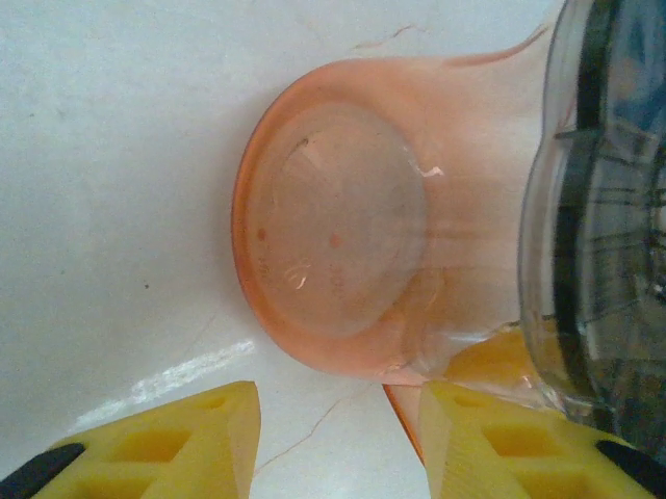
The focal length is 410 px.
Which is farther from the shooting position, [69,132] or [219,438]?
[69,132]

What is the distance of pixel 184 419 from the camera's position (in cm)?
7.2

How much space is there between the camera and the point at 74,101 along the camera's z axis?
9.6 cm

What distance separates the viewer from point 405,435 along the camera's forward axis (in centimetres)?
18.9

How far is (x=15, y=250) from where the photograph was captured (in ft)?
0.301

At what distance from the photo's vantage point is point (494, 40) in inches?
8.09

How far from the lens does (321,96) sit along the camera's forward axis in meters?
0.136

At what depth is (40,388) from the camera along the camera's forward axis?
97 mm

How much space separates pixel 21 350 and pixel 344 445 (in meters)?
0.118

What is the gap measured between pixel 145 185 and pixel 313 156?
0.173 feet

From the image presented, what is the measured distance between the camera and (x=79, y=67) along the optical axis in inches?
3.79

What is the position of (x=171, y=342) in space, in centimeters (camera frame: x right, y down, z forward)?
(-4.6, 2.7, 11.6)

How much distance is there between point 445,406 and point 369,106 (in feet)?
0.359

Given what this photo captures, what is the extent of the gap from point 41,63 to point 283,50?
0.220ft

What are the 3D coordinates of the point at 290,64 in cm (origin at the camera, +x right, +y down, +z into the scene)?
(-1.4, -6.0, 13.2)

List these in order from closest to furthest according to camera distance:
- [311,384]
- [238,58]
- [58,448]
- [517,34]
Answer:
[58,448], [238,58], [311,384], [517,34]

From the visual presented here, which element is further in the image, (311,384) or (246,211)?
(311,384)
